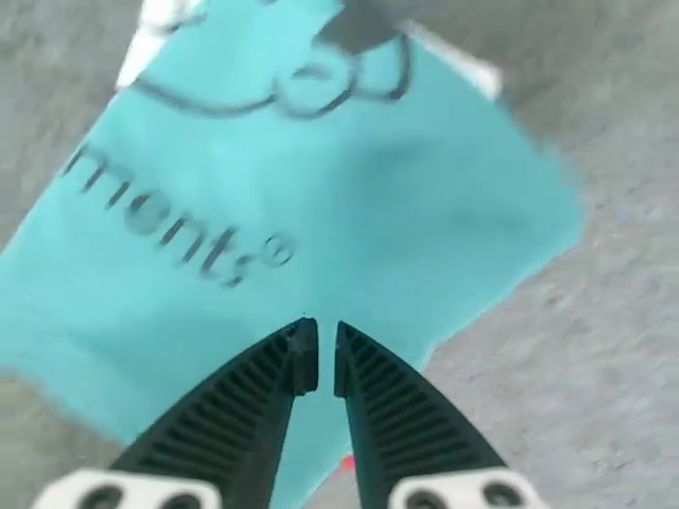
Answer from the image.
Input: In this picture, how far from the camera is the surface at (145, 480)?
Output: 7.4 centimeters
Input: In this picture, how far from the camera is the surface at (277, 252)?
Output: 20.2 centimeters
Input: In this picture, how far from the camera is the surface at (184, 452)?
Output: 8.3 centimeters
